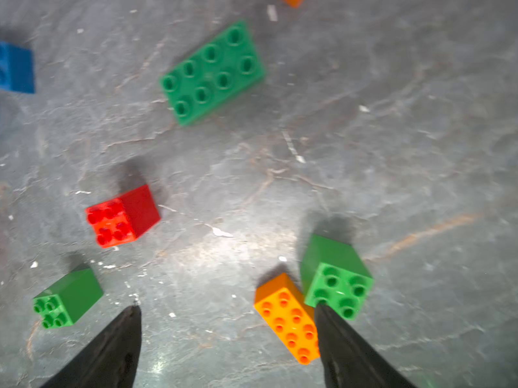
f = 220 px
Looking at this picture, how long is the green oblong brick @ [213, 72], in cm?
6.3 centimeters
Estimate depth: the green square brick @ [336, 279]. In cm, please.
13.5 centimeters
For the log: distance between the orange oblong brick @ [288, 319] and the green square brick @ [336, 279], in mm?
62 millimeters
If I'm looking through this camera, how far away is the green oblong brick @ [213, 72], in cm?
13.7 centimeters
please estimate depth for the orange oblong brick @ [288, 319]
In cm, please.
17.4 centimeters
